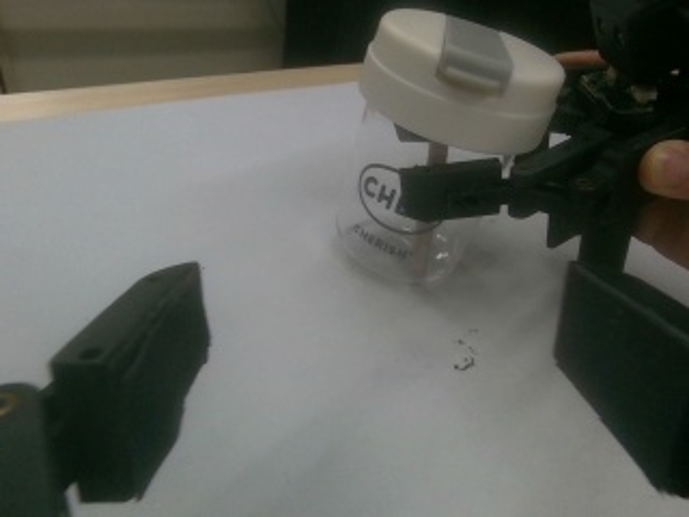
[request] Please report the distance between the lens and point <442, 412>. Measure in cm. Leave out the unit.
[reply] 18.9
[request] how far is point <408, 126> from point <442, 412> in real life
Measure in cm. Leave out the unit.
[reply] 11.5
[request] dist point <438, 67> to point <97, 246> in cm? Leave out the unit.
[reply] 17.9
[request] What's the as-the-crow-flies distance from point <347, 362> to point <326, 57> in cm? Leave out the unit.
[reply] 142.3
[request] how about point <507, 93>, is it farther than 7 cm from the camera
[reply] yes
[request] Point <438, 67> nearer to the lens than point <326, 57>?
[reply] yes
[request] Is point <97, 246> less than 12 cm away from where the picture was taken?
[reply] no
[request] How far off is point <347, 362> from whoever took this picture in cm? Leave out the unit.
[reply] 20.0
